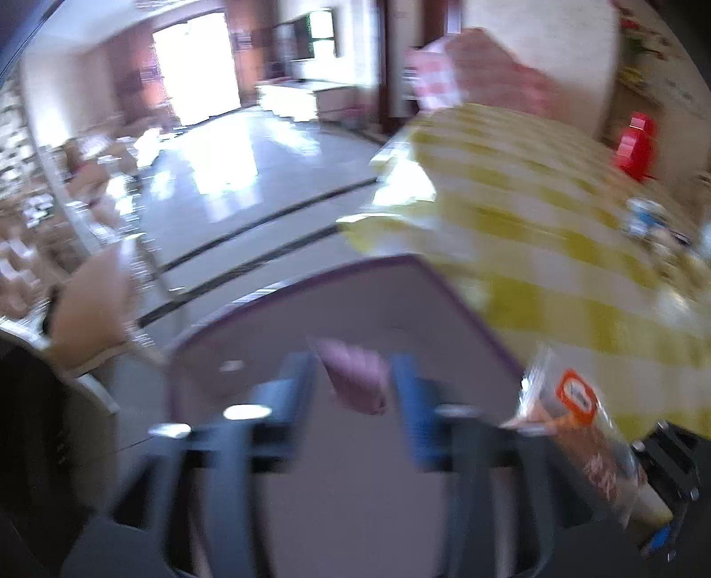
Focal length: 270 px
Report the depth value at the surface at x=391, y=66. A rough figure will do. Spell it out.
one hundred ninety-one centimetres
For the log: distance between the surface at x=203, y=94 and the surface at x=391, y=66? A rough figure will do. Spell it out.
three hundred thirty centimetres
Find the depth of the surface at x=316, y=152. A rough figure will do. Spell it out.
two hundred twenty-four centimetres
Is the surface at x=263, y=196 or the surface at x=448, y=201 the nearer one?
the surface at x=448, y=201
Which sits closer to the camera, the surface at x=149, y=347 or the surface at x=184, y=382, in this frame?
the surface at x=184, y=382
